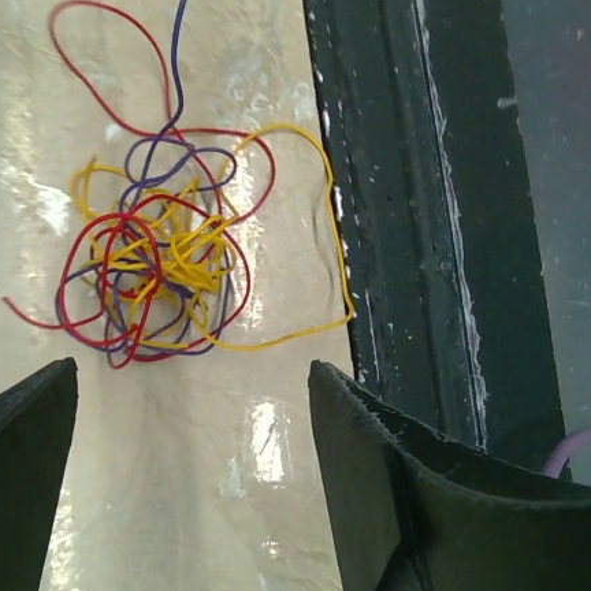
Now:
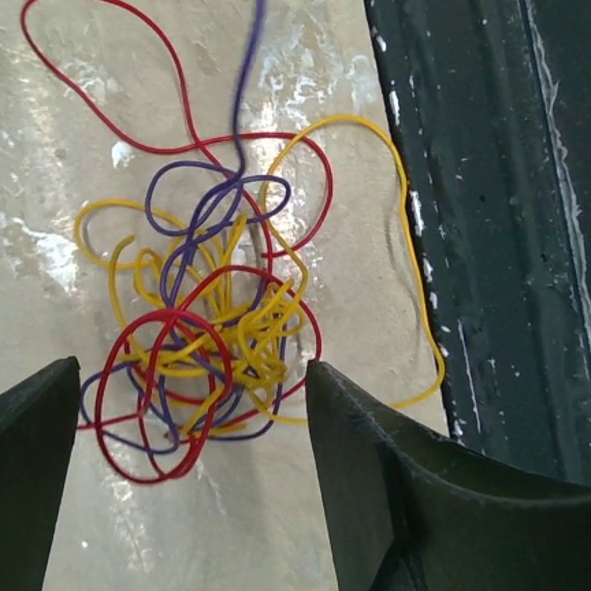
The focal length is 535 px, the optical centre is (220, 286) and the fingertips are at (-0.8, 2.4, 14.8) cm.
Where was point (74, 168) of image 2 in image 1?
[75, 139]
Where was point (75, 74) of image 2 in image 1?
[85, 69]
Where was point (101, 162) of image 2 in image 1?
[97, 137]
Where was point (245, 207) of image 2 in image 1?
[202, 175]
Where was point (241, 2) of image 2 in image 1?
[217, 33]
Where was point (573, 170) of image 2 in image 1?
[456, 183]
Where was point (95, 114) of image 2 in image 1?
[97, 100]
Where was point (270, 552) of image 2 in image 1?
[202, 467]
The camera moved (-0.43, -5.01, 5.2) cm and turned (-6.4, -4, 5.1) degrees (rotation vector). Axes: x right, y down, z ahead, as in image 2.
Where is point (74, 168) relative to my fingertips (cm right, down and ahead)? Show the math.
Same point in image 1: (75, 139)
Lens distortion: small
Corrected for the turn = (75, 139) rotated by (6.4, 4, -5.1) degrees = (95, 88)
Parallax in y = 88 - 168 = -80 px
Pixels from centre = 88 - 286 = -198 px
Depth = (focal length * move down - pixels from centre * move ahead) / parallax = (535 * (-5.01) - (-198) * 5.2) / (-80) = (-2680.35 - (-1029.6)) / (-80) = -1650.75 / (-80) = 20.6 cm
Right of the camera = (x - centre x) * depth / focal length = (74 - 220) * 20.6 / 535 = -5.6 cm
Down from the camera = (y - centre y) * depth / focal length = (168 - 286) * 20.6 / 535 = -4.5 cm
From the fingertips = (right, down, depth) - fingertips = (-5.6, -4.5, 20.6) - (-0.8, 2.4, 14.8) = (-4.8, -6.9, 5.8) cm
Is that point where the fingertips would close? no
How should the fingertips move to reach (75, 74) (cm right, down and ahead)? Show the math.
Same point in image 1: (85, 69)
Lens distortion: small
Corrected for the turn = (85, 69) rotated by (6.4, 4, -5.1) degrees = (96, 12)
Parallax in y = 12 - 74 = -62 px
Pixels from centre = 12 - 286 = -274 px
Depth = (focal length * move down - pixels from centre * move ahead) / parallax = (535 * (-5.01) - (-274) * 5.2) / (-62) = (-2680.35 - (-1424.8)) / (-62) = -1255.55 / (-62) = 20.3 cm
Right of the camera = (x - centre x) * depth / focal length = (75 - 220) * 20.3 / 535 = -5.5 cm
Down from the camera = (y - centre y) * depth / focal length = (74 - 286) * 20.3 / 535 = -8.0 cm
From the fingertips = (right, down, depth) - fingertips = (-5.5, -8.0, 20.3) - (-0.8, 2.4, 14.8) = (-4.7, -10.4, 5.5) cm
Is that point where the fingertips would close? no
